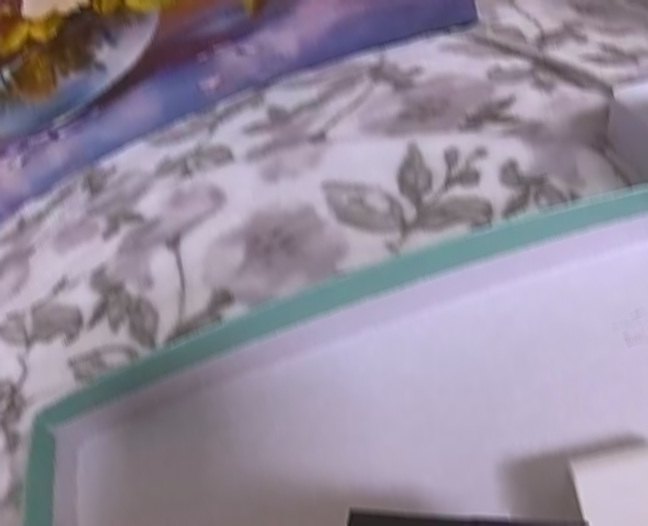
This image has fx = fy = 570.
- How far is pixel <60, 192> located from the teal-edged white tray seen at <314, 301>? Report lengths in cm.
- Estimated: 28.9 centimetres.
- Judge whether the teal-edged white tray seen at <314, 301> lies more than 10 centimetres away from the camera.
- yep
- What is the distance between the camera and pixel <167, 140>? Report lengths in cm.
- 38.5 centimetres.
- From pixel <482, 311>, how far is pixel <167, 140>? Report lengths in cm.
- I'd say 26.9 centimetres.
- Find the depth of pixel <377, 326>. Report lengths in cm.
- I'd say 21.7 centimetres.
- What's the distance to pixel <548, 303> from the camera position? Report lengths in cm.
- Roughly 20.2 centimetres from the viewpoint.
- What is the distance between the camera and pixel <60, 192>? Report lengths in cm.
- Depth: 40.3 centimetres.
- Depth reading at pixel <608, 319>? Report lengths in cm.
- The camera is 18.9 centimetres from pixel <608, 319>.
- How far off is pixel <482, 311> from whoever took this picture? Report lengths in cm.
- It's about 20.8 centimetres away.
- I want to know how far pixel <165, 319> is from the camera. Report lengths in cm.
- The camera is 26.7 centimetres from pixel <165, 319>.
